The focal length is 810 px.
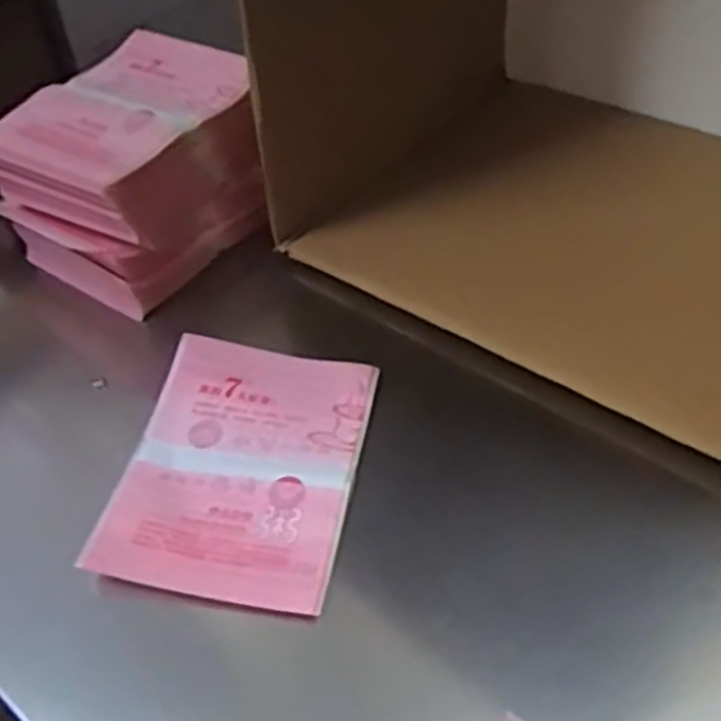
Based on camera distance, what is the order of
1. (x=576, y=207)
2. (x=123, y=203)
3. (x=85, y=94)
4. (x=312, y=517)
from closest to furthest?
(x=312, y=517) < (x=123, y=203) < (x=85, y=94) < (x=576, y=207)

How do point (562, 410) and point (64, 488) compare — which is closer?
point (562, 410)

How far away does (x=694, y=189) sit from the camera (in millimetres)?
622

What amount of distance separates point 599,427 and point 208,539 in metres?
0.23

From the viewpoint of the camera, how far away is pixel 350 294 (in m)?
0.54

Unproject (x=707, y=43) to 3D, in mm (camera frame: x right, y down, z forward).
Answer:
(294, -269, 681)

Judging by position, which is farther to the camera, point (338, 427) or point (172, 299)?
point (172, 299)

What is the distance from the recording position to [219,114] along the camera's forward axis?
521 mm

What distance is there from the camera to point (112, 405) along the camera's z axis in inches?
20.31

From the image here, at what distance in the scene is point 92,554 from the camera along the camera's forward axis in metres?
0.41

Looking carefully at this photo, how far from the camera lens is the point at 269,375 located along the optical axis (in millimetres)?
495

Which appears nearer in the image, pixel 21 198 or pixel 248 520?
pixel 248 520

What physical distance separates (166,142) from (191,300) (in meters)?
0.11

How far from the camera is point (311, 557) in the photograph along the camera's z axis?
1.365 feet

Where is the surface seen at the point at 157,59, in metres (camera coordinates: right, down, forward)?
(-0.143, -0.211, 0.565)

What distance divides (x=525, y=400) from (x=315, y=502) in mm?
146

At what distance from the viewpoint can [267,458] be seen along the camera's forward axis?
1.515 feet

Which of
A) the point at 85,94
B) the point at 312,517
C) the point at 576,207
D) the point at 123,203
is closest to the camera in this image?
the point at 312,517

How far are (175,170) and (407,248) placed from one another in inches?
6.19

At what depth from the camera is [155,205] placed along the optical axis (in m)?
0.51

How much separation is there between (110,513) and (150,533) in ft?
0.08

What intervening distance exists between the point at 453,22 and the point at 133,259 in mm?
325

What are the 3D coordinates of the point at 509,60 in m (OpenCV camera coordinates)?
(0.135, -0.272, 0.730)
